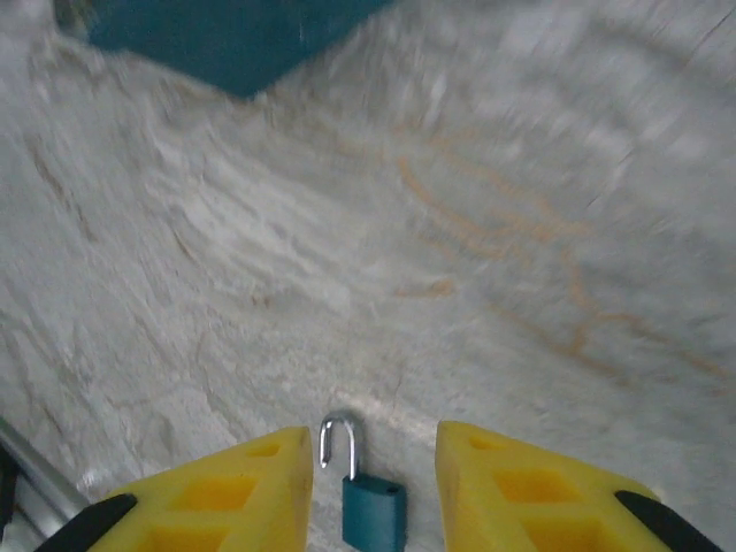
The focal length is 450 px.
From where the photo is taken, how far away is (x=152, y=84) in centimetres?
24.3

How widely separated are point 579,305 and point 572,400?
29mm

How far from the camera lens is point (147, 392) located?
0.818ft

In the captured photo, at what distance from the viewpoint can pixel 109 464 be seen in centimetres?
27.1

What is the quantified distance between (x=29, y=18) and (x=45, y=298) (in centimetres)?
19.8

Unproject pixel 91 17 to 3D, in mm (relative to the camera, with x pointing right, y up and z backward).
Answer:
(-86, 80, -137)

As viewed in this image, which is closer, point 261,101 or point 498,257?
point 498,257

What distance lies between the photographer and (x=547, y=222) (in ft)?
0.46

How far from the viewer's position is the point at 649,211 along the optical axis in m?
0.13

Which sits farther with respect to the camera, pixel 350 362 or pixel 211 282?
pixel 211 282

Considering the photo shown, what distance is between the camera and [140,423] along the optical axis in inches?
9.98

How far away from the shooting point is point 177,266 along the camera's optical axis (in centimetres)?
23.4

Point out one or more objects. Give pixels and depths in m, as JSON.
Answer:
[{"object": "padlock", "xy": [373, 513], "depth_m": 0.164}]

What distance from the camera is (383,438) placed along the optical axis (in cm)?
17.1

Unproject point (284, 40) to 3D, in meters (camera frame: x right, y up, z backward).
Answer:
(-0.033, 0.090, -0.171)

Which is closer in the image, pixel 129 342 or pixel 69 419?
pixel 129 342

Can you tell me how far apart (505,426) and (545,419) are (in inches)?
0.53

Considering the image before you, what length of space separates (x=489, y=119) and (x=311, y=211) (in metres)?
0.08
